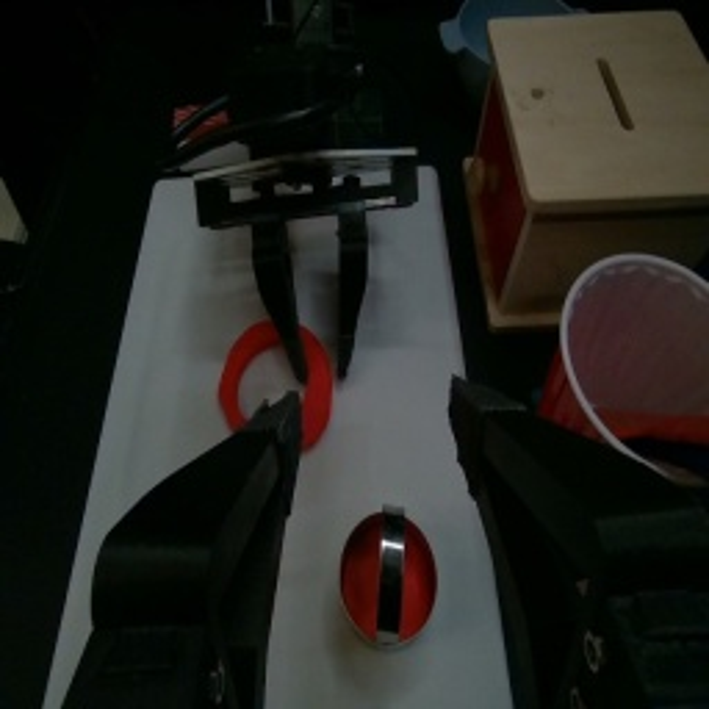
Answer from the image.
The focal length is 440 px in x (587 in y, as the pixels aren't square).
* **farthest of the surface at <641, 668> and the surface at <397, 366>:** surface at <397, 366>
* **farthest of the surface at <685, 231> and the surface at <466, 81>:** surface at <466, 81>
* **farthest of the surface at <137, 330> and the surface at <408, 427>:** surface at <137, 330>
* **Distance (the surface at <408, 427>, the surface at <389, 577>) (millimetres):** 107
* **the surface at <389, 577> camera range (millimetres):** 219
